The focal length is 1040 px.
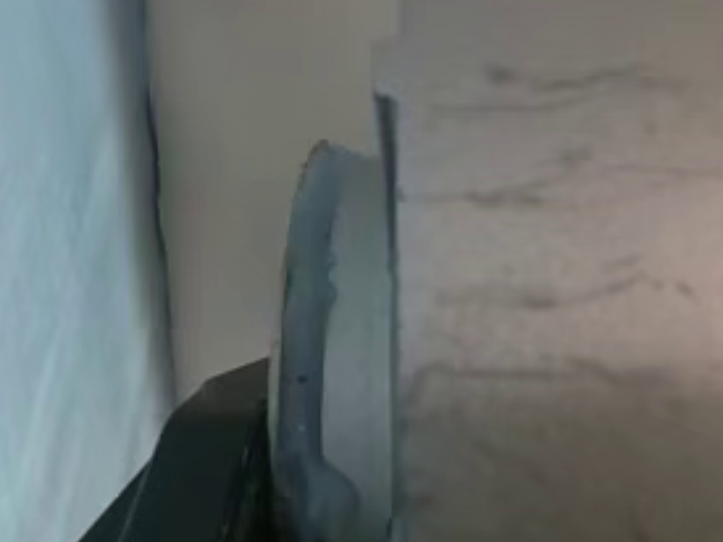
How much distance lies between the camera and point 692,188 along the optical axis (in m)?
0.069

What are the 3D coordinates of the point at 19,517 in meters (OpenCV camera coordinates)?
(-0.125, 0.090, 0.389)

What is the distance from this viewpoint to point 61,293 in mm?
439

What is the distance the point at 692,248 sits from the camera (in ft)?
0.218

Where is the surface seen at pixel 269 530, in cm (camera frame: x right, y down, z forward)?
(-0.6, 1.8, 7.4)

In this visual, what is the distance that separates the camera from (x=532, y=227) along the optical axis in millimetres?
67

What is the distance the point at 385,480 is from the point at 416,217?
18 millimetres

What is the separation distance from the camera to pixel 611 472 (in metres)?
0.062

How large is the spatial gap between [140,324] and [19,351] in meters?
0.257

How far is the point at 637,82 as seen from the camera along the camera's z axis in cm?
7.4

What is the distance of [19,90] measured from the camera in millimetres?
364

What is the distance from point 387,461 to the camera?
0.070m

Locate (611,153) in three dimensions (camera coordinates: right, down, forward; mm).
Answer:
(17, -8, 70)

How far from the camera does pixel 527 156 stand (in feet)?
0.230

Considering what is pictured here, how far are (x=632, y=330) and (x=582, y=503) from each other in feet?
0.037
